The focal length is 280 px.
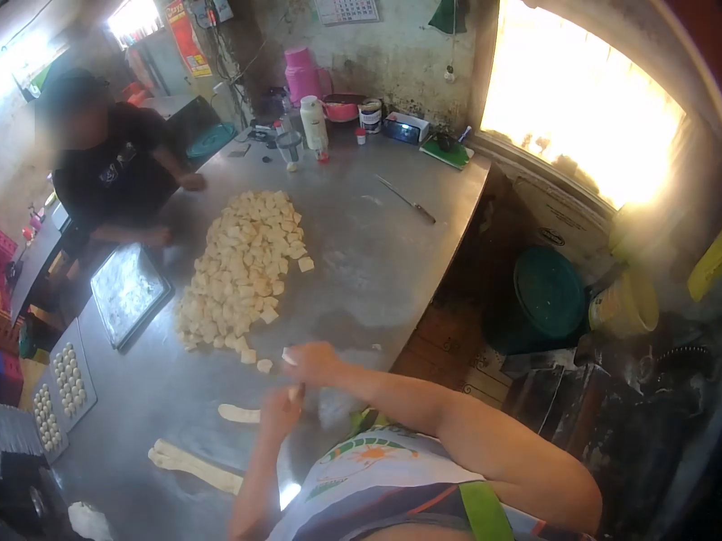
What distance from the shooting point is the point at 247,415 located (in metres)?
0.607

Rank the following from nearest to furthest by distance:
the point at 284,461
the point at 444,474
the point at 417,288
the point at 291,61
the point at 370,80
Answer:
the point at 444,474 < the point at 284,461 < the point at 417,288 < the point at 291,61 < the point at 370,80

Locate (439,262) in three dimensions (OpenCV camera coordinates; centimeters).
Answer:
(24.0, -2.4, 82.2)

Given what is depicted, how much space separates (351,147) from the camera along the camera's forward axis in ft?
3.579

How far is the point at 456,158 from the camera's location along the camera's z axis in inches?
40.76

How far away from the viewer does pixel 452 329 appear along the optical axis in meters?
1.392

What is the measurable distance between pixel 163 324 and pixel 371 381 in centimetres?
73.6

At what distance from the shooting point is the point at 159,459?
19.79 inches

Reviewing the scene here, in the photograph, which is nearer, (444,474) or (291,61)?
(444,474)

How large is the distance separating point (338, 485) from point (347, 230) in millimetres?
739

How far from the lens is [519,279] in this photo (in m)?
1.164

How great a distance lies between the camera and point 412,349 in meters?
1.480

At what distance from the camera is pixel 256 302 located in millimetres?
746

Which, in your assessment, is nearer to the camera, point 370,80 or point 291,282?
point 291,282

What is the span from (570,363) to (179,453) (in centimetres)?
138.6

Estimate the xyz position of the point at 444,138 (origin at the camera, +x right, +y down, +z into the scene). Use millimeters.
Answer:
(374, -563, 1061)

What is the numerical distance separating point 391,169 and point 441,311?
77.1 centimetres

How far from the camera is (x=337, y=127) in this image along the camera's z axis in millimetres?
1112

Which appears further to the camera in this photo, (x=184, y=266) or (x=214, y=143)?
(x=214, y=143)

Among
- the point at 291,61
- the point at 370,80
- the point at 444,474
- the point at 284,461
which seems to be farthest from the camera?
the point at 370,80

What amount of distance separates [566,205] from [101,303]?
2009 millimetres

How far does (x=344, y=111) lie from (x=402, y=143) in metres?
0.290

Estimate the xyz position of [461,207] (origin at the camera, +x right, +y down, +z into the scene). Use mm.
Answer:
(358, -222, 920)
